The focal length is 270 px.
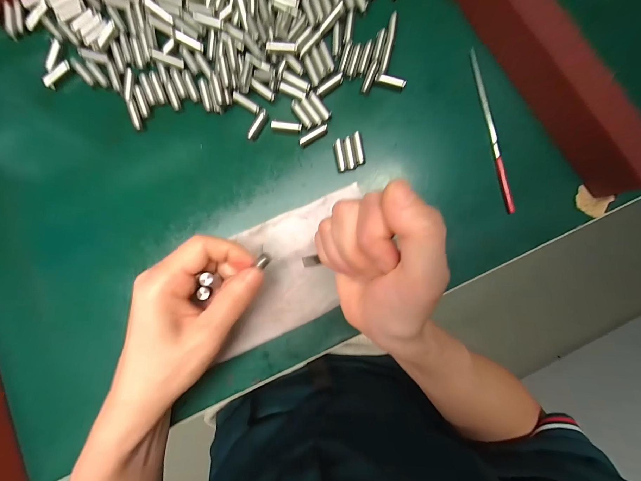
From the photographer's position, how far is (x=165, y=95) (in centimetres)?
22.2

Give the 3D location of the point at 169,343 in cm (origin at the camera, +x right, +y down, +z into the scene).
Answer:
(-8.4, 5.8, 15.1)

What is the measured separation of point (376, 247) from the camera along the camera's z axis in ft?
0.432

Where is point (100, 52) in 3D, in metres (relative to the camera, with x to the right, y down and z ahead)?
(-0.179, -0.152, 0.222)

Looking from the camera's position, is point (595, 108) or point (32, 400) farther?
point (32, 400)

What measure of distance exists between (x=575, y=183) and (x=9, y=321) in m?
0.492

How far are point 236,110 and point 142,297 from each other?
16.1cm

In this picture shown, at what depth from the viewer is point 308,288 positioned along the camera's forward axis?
0.715 feet

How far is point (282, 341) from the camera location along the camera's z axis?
0.717 ft

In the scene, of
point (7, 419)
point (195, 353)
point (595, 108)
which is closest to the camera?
point (195, 353)

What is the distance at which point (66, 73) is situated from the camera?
0.225 m

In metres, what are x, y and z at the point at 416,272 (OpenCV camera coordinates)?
(0.043, 0.015, 0.123)

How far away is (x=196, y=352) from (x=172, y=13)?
0.263m

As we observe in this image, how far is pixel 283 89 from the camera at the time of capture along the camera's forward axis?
0.221 m

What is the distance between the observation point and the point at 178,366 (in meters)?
0.151

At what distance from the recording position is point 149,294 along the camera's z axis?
0.496 feet

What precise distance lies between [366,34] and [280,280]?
21.7 centimetres

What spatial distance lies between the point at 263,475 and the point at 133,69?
0.335 m

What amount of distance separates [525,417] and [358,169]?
243 mm

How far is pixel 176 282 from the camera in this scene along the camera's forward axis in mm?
157

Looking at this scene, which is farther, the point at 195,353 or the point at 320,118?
the point at 320,118

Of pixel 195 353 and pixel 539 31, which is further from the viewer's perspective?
pixel 539 31

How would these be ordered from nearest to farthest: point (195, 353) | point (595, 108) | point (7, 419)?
point (195, 353) < point (595, 108) < point (7, 419)
